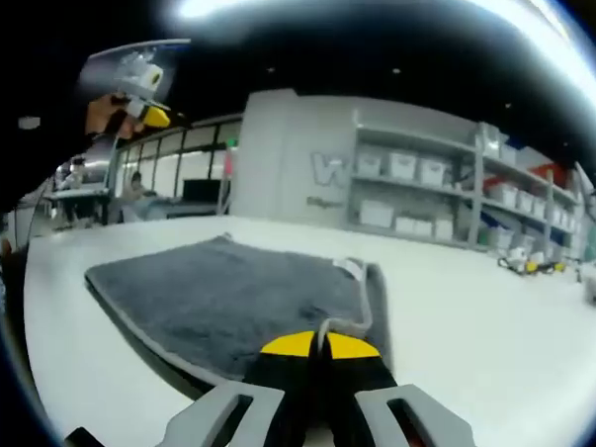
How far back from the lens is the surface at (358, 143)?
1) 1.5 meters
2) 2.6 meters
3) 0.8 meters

2) 2.6 meters

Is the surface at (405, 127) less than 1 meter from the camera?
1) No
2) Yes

1) No

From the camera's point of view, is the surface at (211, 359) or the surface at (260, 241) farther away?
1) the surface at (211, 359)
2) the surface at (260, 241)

2) the surface at (260, 241)

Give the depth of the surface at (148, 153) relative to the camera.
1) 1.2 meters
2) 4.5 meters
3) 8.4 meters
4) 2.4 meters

2) 4.5 meters

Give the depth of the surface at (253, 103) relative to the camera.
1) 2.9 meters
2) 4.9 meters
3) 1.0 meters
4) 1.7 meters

1) 2.9 meters

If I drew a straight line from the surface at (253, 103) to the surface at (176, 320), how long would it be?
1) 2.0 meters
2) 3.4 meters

2) 3.4 meters

